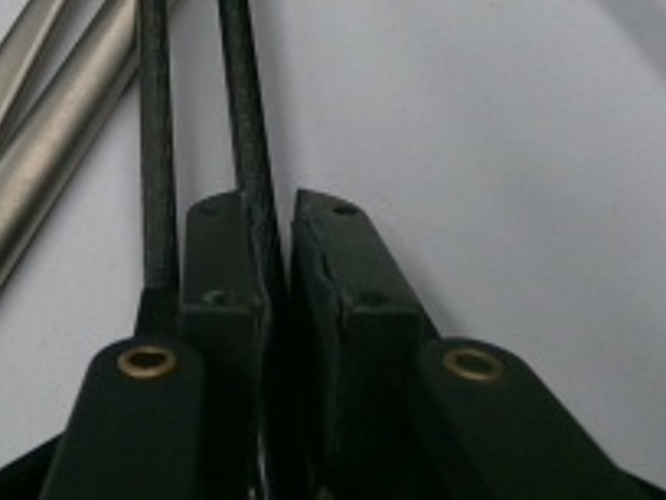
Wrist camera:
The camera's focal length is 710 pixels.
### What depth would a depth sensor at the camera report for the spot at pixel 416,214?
The spot at pixel 416,214 sits about 11.8 centimetres away.

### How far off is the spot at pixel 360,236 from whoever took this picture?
8.6 centimetres from the camera.

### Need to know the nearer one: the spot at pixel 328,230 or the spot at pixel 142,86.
Closer: the spot at pixel 328,230

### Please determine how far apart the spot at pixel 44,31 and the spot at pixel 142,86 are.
approx 2.4 centimetres

